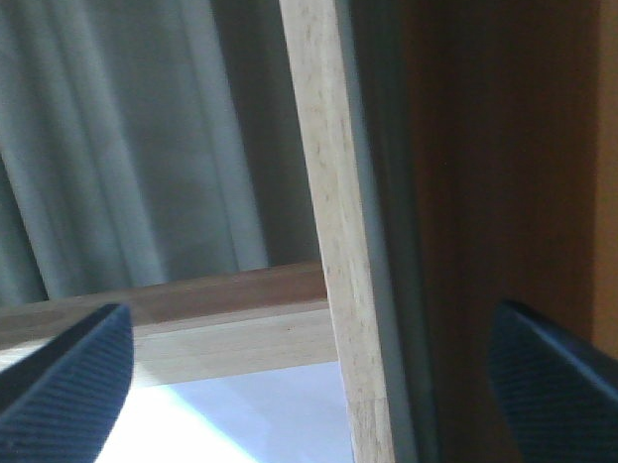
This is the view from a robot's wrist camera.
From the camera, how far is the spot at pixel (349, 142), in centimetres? 12.7
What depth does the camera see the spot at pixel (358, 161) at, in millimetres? 133
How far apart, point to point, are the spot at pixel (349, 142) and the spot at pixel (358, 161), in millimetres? 8
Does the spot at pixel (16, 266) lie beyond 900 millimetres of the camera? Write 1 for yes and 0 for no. 0
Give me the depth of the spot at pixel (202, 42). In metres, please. 0.539
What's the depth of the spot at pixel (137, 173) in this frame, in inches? 23.0
